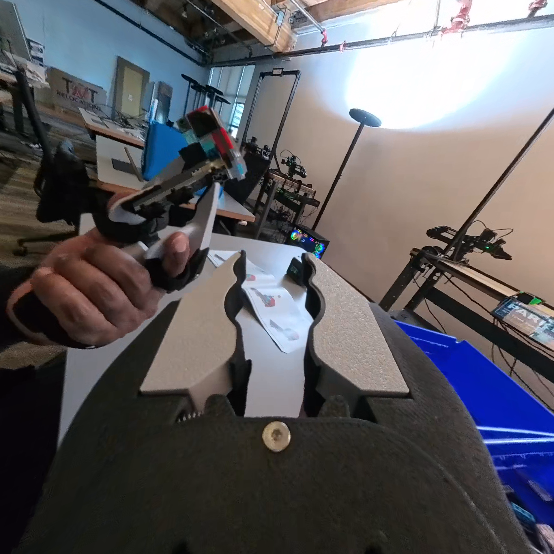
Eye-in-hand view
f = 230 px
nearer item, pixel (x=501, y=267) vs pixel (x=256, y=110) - Pixel (x=501, y=267)
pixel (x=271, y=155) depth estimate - 2.8m
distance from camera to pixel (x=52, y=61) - 4.5m
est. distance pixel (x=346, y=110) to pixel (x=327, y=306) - 4.1m
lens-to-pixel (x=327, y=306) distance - 0.1m
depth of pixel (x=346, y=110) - 3.3m
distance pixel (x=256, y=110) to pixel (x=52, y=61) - 4.0m
